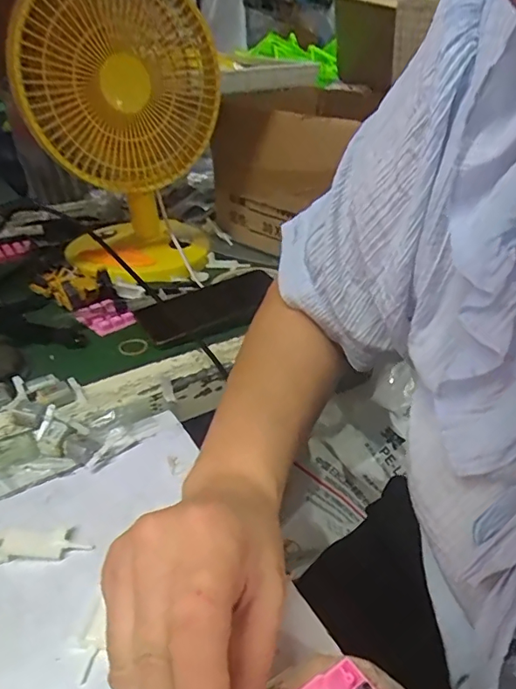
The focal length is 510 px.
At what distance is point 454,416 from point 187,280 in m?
0.493

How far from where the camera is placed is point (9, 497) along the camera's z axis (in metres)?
0.384

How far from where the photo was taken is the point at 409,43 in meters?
1.243

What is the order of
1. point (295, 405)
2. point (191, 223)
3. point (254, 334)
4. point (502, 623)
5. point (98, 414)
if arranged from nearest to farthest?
1. point (502, 623)
2. point (295, 405)
3. point (254, 334)
4. point (98, 414)
5. point (191, 223)

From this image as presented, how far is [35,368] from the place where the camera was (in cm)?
51.7

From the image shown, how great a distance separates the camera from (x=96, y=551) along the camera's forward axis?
339mm

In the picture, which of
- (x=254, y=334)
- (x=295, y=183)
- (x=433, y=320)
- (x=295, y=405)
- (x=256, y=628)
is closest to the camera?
(x=256, y=628)

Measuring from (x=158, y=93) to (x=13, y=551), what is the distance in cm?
50.2

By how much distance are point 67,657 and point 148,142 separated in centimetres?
53.6

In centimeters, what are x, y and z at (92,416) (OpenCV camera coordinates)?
(-14.1, 6.3, 44.3)

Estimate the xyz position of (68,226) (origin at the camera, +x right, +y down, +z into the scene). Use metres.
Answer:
(-0.301, -0.184, 0.854)

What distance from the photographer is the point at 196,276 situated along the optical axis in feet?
2.265

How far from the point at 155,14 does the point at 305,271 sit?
0.390m

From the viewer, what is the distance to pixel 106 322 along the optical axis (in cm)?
58.4

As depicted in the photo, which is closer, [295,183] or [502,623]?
[502,623]

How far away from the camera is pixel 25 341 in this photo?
56.4cm

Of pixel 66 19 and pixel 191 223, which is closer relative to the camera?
pixel 66 19

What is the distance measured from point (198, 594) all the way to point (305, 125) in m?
0.558

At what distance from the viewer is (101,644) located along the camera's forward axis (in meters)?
0.283

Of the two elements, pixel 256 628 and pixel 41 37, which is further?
pixel 41 37

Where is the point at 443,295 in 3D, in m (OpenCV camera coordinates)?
(0.094, -0.024, 0.261)

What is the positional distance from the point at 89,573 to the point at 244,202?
0.551 meters

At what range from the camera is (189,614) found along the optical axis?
0.164 metres
